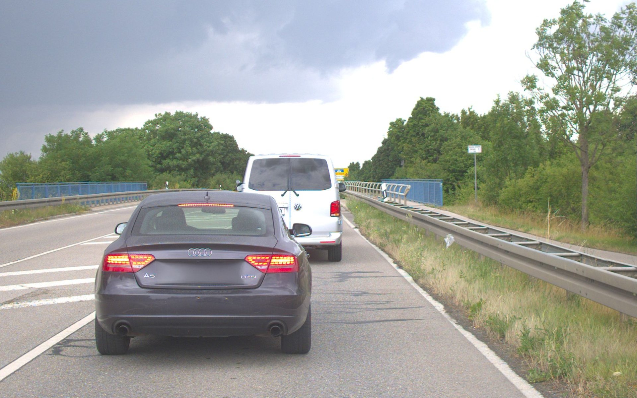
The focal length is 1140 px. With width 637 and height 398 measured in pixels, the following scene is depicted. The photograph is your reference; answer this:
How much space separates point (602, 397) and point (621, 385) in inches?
14.2

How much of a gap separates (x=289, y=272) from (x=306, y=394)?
117 centimetres

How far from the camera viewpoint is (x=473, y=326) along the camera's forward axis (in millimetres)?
11766

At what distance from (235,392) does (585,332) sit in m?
3.18

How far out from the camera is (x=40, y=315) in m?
12.7

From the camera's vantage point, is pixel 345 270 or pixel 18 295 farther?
pixel 345 270

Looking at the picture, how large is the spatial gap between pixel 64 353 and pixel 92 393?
1.82m

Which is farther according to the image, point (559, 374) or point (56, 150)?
point (56, 150)

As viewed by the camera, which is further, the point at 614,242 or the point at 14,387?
the point at 614,242

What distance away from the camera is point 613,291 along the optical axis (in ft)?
30.5

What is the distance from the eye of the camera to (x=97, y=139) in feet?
257

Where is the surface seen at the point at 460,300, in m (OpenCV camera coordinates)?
(1.78, 1.29, 14.02)

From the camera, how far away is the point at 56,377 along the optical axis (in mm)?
8728

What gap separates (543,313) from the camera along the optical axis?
36.6ft

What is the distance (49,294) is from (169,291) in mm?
6682

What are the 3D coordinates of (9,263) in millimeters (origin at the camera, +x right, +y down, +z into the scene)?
(-5421, 1204, 20080)

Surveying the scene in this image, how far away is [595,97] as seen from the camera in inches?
1174

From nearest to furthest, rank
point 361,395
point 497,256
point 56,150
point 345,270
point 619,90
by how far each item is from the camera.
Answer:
1. point 361,395
2. point 497,256
3. point 345,270
4. point 619,90
5. point 56,150

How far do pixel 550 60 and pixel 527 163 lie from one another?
14.7 metres

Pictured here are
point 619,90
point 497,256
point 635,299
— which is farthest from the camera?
point 619,90

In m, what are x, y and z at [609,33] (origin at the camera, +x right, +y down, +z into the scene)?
(7.73, -4.22, 29.95)

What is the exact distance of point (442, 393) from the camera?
321 inches

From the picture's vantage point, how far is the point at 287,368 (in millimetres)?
9199
